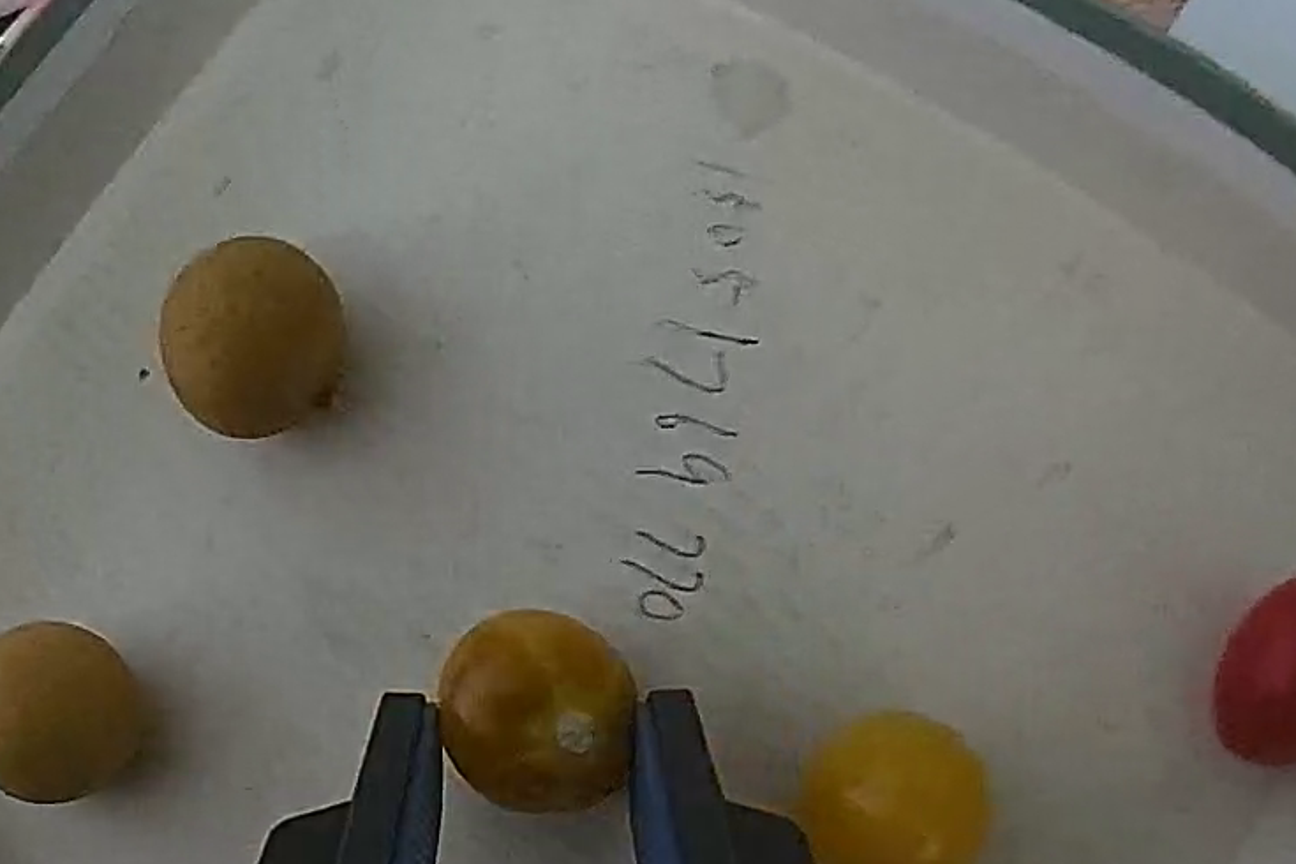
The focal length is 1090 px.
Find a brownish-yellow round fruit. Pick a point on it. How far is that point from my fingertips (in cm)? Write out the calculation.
Where the fingertips would meet: at (537, 755), depth ≈ 12.9 cm
Brownish-yellow round fruit: at (256, 339), depth ≈ 13.3 cm
Ahead = object depth − fingertip depth = 13.3 − 12.9 = 0.4 cm
Right of the fingertips ≈ -3.5 cm
Down from the fingertips ≈ -5.1 cm
Distance = √(ahead² + right² + down²) = √(0.4² + (-3.5)² + (-5.1)²) = 6.2 cm
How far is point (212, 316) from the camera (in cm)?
13.3
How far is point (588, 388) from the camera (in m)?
0.14
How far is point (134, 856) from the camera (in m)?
0.14
